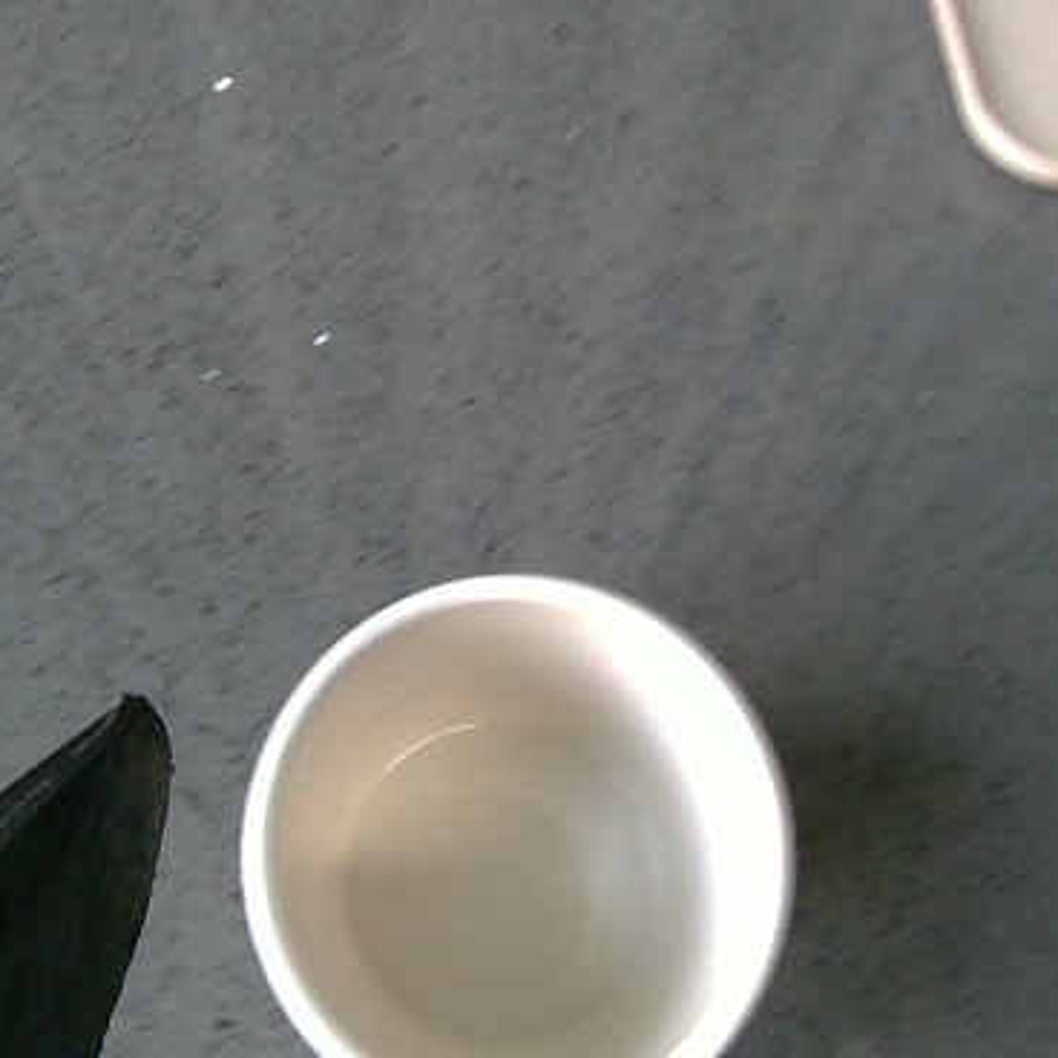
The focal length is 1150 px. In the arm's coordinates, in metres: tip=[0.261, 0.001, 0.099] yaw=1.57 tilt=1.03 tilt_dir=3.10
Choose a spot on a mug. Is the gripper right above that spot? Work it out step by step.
Mug: pixel (516, 840)
Going straight down, the gripper lands at: (483, 982)
Gap right in the picture ≈ 0.007 m
Gap up in the picture ≈ 0.031 m
Picture right, in the arm's axes = (cos(yaw), sin(yaw)) = (cos(1.57), sin(1.57)) = (0.001, 1.000)
Picture up, in the arm's axes = (-sin(yaw), cos(yaw)) = (-1.000, 0.001)
Move = gap right × picture right + gap up × picture up = 0.007 × (0.001, 1.000) + 0.031 × (-1.000, 0.001) = (-0.031, 0.007) m
New position = tip + move = (0.261, 0.001) + (-0.031, 0.007) = (0.230, 0.008) m
Distance to move = √((-0.031)² + 0.007²) = 0.032 m
Lined up (within 0.02 m)? 0.032 ≥ 0.02, so no
